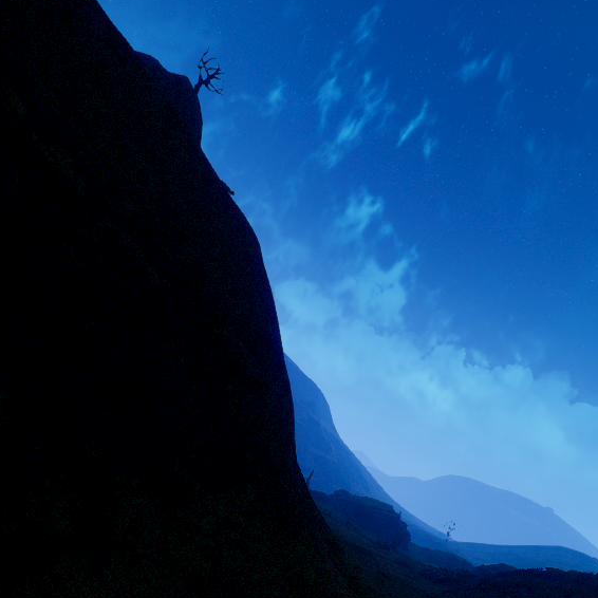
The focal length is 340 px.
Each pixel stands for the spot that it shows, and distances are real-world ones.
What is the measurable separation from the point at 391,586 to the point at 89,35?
23584 millimetres

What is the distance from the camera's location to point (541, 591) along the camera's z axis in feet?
57.6

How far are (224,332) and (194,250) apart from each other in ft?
13.6

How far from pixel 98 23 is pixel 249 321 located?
1110 cm

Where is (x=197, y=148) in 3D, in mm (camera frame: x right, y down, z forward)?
(-4611, -6810, 15532)

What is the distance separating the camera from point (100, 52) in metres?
10.1

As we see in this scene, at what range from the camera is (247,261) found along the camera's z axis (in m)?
16.6

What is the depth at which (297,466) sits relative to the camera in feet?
44.9

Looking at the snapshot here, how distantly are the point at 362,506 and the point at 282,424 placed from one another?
2154 inches

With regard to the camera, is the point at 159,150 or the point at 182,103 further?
the point at 182,103

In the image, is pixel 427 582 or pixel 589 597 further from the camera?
pixel 427 582

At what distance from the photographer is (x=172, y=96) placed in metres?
21.4

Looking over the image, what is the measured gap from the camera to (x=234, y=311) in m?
14.7

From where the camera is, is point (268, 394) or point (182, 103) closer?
point (268, 394)

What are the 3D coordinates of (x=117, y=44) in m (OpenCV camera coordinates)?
(-5.84, -8.20, 11.16)

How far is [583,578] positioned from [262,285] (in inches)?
1070

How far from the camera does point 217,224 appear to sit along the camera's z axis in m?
16.0

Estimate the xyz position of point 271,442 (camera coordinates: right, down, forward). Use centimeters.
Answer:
(-96, 501, 1186)

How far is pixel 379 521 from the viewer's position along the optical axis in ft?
183

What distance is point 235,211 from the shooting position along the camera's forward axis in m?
17.3

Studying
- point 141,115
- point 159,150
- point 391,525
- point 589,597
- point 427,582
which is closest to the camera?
point 141,115

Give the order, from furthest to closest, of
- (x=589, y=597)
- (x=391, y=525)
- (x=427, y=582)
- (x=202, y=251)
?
1. (x=391, y=525)
2. (x=427, y=582)
3. (x=589, y=597)
4. (x=202, y=251)

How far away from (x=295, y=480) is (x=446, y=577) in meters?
21.1
